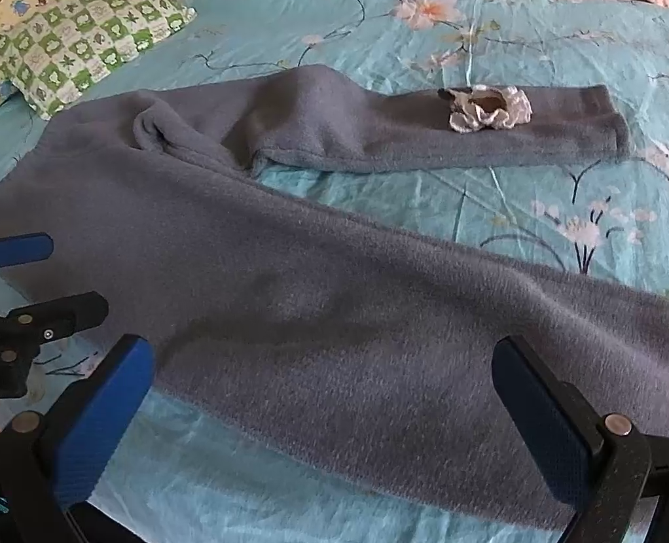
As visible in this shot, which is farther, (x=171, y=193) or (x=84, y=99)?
(x=84, y=99)

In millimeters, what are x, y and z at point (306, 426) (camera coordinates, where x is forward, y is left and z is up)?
(159, 11, -64)

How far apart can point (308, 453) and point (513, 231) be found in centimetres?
15.2

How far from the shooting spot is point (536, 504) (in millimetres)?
113

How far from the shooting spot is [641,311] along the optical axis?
143 mm

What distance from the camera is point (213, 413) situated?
0.574 ft

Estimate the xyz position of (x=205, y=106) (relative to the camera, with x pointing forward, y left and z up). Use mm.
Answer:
(374, 132, 166)

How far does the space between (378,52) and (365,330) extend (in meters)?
0.367

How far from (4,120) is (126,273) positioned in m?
0.601

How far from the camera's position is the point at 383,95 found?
1.144 feet

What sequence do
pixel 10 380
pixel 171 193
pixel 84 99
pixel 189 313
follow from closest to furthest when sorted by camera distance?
pixel 10 380, pixel 189 313, pixel 171 193, pixel 84 99

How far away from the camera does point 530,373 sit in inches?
3.50

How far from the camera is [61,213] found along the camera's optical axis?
0.950 feet

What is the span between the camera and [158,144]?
0.311 metres

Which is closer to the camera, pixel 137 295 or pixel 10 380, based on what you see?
pixel 10 380

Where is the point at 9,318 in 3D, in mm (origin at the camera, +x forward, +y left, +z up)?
(131, 138, -25)

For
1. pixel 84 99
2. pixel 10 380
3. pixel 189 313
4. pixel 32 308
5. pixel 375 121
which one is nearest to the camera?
pixel 10 380

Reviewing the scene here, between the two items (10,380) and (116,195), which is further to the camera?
(116,195)

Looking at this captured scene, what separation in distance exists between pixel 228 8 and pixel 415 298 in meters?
0.660

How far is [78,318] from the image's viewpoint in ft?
0.544

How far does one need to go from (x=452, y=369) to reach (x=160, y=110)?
306mm

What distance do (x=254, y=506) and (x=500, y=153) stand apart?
0.249 metres

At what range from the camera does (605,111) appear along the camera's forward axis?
241 mm
